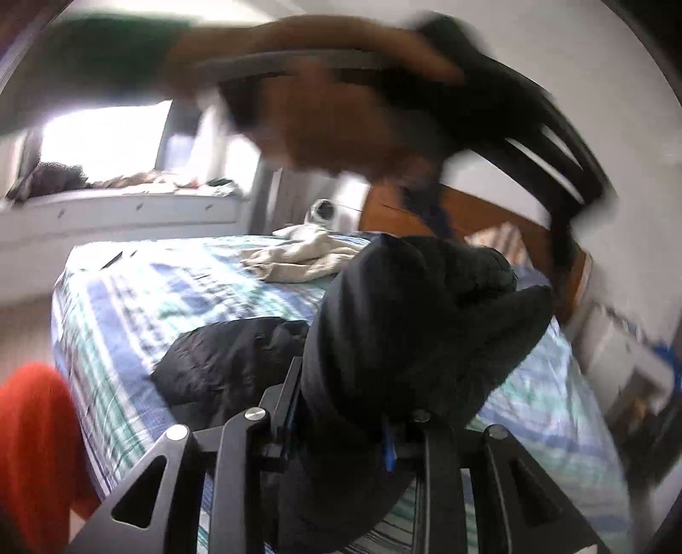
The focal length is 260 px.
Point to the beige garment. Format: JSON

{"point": [298, 255]}

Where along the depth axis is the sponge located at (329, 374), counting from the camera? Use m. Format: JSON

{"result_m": null}

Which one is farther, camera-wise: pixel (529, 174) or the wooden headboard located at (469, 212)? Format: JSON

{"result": "wooden headboard located at (469, 212)"}

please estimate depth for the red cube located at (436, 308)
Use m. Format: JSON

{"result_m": null}

